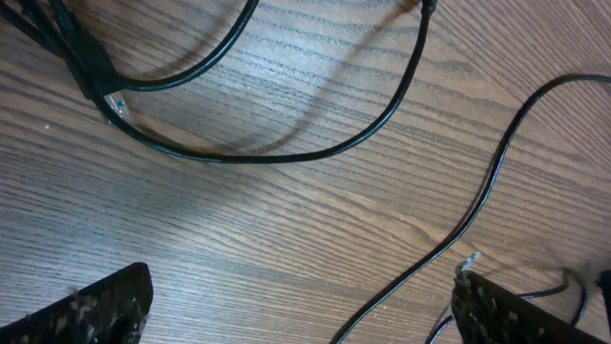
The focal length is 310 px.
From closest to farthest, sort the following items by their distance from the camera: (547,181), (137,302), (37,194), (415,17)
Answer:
(137,302) → (37,194) → (415,17) → (547,181)

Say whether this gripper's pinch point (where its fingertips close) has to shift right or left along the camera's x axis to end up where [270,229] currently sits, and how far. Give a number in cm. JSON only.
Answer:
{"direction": "left", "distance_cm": 2.3}

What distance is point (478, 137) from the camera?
247 mm

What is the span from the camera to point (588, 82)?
0.886ft

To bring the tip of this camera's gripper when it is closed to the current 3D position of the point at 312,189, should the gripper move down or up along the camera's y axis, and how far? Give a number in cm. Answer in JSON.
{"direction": "up", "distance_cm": 2.2}

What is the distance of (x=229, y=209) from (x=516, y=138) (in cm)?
24.3

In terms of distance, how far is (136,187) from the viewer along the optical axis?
172 mm

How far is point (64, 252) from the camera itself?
17.0 centimetres

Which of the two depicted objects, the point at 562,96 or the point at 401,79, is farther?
the point at 562,96

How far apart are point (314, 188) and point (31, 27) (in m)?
0.165

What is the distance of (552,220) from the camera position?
319 millimetres

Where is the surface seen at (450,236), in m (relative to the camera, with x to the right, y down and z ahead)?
(0.127, 0.056, 0.273)

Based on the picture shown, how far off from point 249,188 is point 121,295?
118mm

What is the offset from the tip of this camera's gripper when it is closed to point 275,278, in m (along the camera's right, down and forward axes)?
(-0.022, 0.043, 0.129)

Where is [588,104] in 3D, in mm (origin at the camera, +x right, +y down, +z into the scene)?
(257, -62, 280)

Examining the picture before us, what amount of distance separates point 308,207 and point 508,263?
24.1cm

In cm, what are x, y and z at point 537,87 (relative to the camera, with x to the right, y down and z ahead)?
(18.8, -7.0, 25.1)

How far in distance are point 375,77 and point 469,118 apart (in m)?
0.091

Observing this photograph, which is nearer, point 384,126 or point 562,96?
point 384,126

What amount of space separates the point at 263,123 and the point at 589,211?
0.377 metres

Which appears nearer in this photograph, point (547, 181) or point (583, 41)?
point (583, 41)

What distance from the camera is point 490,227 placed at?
0.946ft

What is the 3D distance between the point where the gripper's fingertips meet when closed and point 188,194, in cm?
11.4

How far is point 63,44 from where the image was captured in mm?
136

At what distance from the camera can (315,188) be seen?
212mm

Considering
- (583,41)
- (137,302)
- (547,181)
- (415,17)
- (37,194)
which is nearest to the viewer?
(137,302)

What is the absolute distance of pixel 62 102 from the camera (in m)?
0.148
